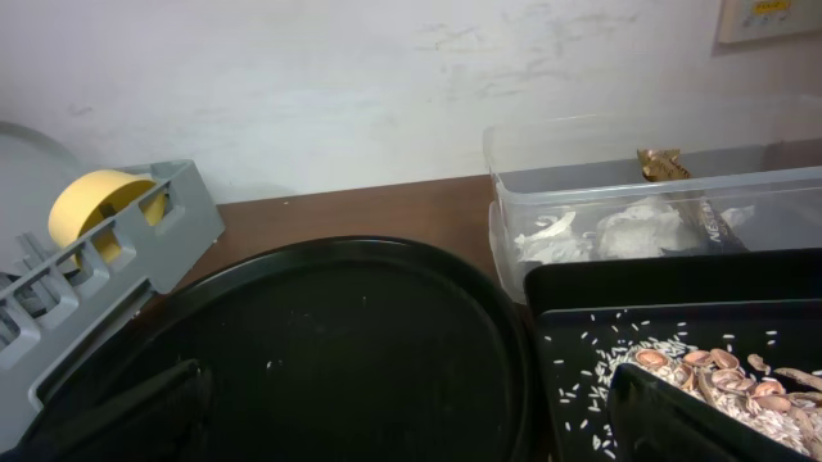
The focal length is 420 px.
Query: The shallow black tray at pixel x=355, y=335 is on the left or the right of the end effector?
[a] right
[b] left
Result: [b] left
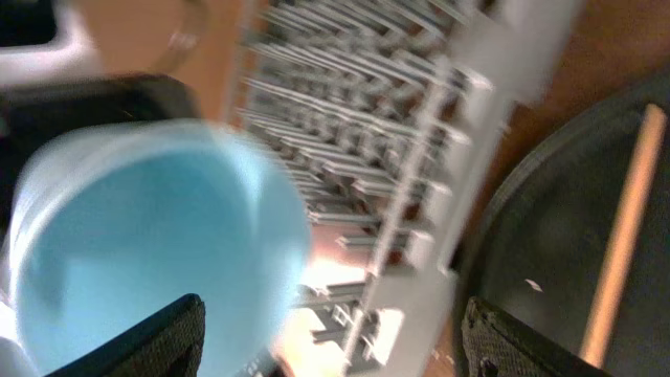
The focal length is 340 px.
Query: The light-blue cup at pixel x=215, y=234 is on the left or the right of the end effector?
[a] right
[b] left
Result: [b] left
